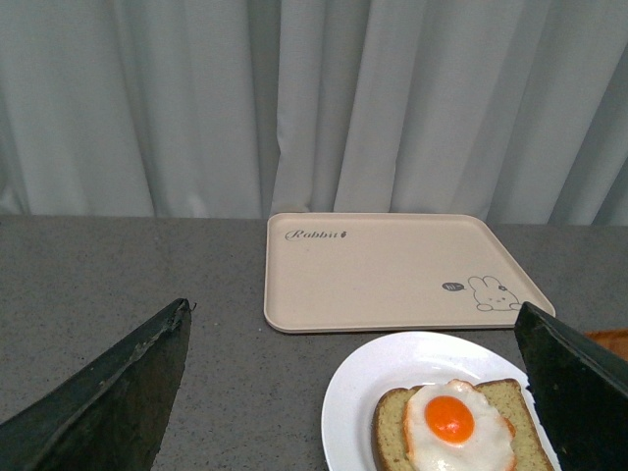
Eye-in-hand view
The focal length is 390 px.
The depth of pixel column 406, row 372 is 40.4 cm.
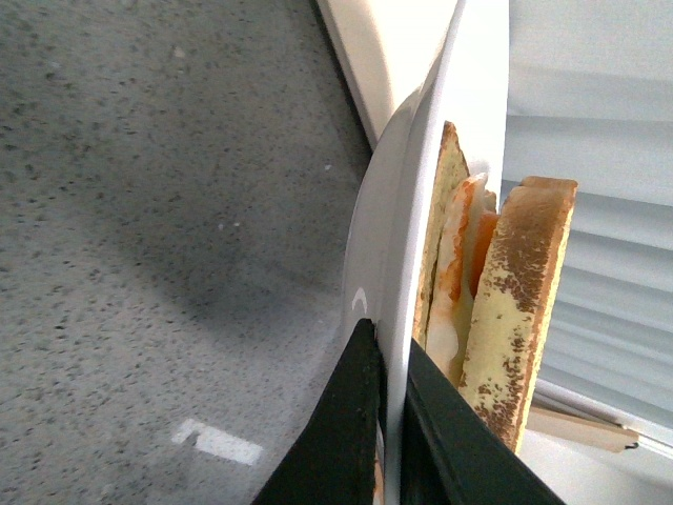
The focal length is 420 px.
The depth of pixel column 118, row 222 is 15.5 cm.
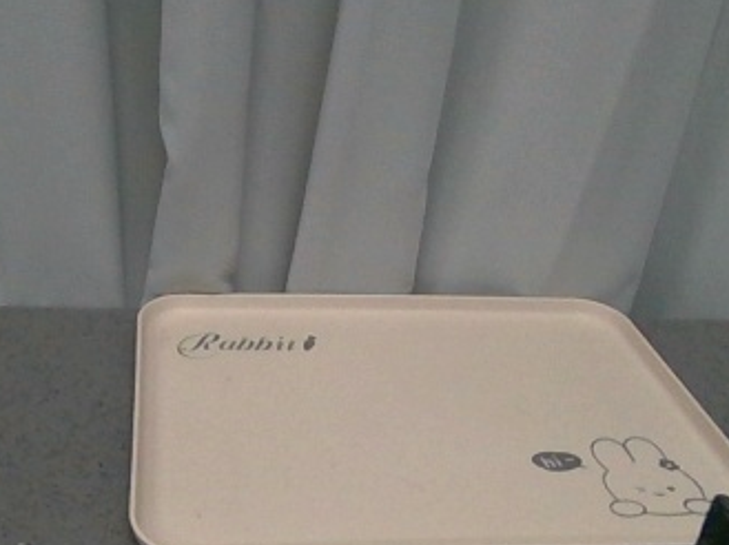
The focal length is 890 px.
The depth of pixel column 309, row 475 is 51.6 cm.
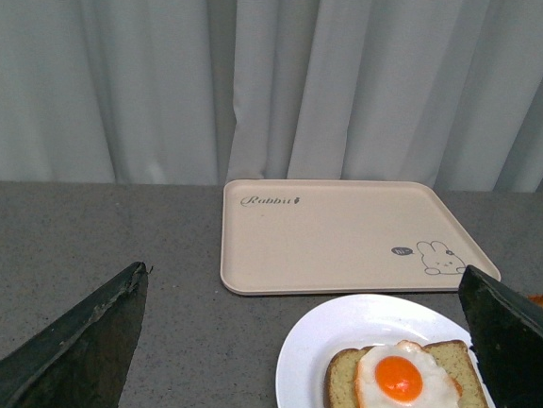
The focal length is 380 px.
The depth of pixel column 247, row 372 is 37.2 cm.
